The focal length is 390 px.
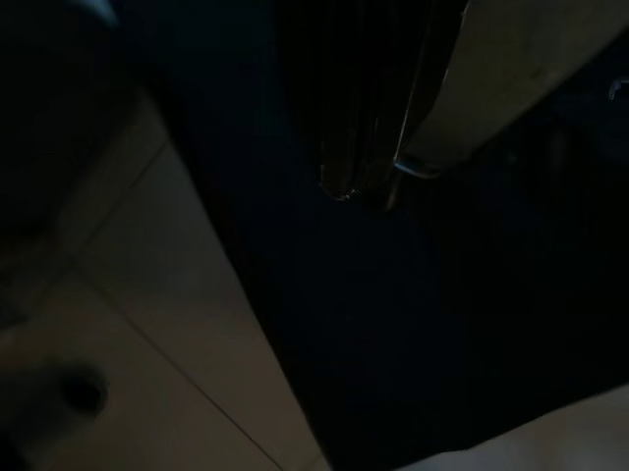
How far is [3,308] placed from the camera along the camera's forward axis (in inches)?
31.66

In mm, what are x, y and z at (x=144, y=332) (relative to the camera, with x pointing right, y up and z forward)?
(-354, -181, 799)

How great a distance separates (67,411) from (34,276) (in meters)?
0.300

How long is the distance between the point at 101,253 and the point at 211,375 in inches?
13.61

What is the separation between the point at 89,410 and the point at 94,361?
10.8cm

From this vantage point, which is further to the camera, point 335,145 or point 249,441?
point 249,441

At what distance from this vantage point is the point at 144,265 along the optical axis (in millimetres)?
801

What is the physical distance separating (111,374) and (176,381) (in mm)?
146

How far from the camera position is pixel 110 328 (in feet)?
2.664

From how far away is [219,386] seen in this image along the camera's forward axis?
0.778 m

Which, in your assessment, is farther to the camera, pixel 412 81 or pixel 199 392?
pixel 199 392

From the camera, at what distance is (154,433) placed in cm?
80.8

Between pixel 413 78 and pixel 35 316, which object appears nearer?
pixel 413 78

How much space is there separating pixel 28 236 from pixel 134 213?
0.206m

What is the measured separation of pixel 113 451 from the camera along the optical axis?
32.58 inches

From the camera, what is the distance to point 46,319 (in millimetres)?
835

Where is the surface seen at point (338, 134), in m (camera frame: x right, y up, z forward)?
(0.004, 0.022, 0.077)

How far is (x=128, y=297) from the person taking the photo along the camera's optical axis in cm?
80.6

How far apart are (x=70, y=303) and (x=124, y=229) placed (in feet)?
0.660

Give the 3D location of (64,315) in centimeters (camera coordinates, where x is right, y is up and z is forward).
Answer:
(-53.9, -15.2, 82.6)

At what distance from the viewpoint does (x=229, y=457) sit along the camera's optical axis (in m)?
0.787
